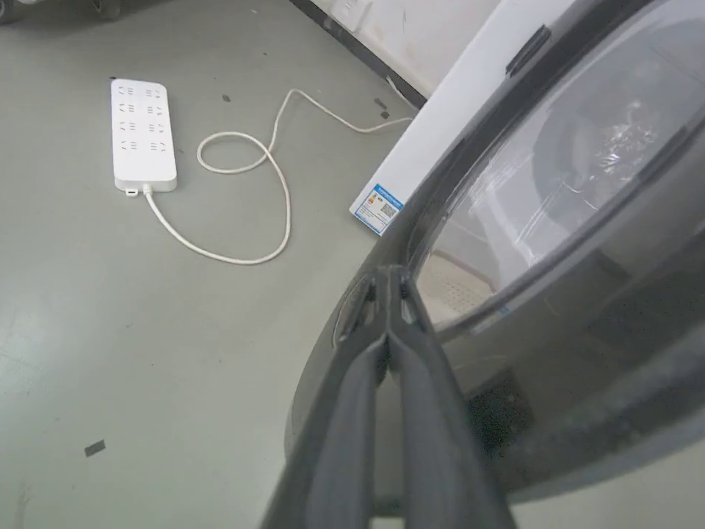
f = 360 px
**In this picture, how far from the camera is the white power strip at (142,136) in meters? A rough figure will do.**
0.67 m

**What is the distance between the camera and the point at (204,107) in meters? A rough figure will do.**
0.78 m

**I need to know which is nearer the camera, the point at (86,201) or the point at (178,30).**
The point at (86,201)

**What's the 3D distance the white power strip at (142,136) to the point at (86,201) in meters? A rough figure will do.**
0.15 m

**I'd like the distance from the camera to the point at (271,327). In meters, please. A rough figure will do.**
0.63 m

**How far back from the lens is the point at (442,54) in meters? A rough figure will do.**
0.98 m

